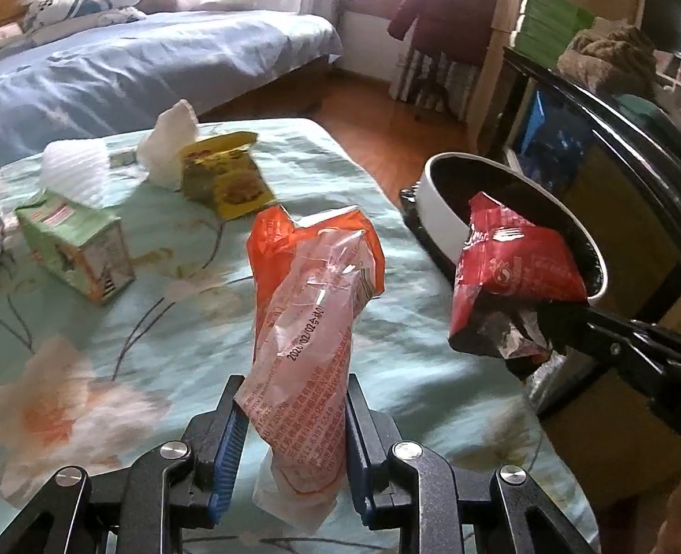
Operator: Can you see a green floral tablecloth? Return a boolean.
Robot: True
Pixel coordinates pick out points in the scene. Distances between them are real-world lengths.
Operator: How long would a straight line from point (x=260, y=99) to point (x=382, y=35) be?
Robot: Around 64.6 inches, point to point.
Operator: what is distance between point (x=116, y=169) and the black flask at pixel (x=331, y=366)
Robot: I can't answer that: there isn't a black flask in the photo.
Operator: At which pixel can you see a green carton, and how far away, in inches?
Robot: (x=75, y=244), 5.8 inches
Operator: is the red bag at pixel (x=517, y=273) behind point (x=454, y=33) depth-wise
Return a boolean.
Robot: False
Operator: Can you tell how far point (x=434, y=13) is from the camera?
Robot: Around 60.9 inches.
Operator: Where in the image can you see a tissue?
Robot: (x=170, y=137)
